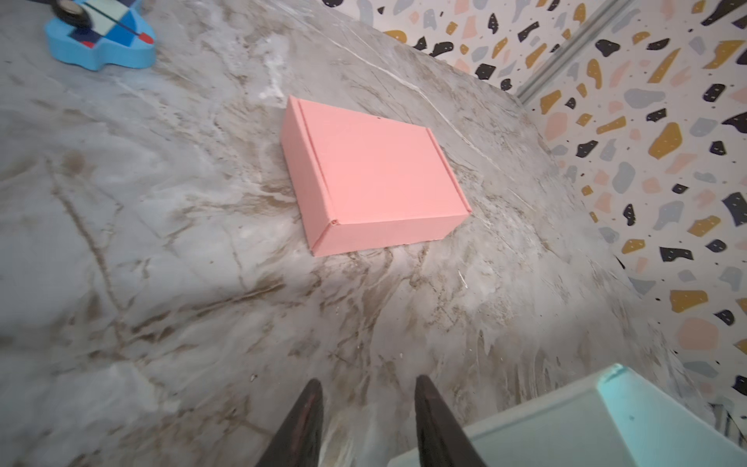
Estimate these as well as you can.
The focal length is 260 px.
Prompt: alignment move for the blue toy @ x=118, y=41 (inches)?
Response: 6.3 inches left / 4.8 inches up.

Prompt: The pink paper box @ x=379, y=195 is the target. How far do I shift sideways and vertically to align (inches)?
Response: 0.4 inches right / 1.2 inches up.

Prompt: The pink paper box @ x=379, y=195 — how far ahead of the fingertips along the approach axis (inches)?
Response: 5.1 inches.

Prompt: What's the camera depth reading for the blue toy @ x=118, y=41 (inches)?
Response: 6.8 inches.

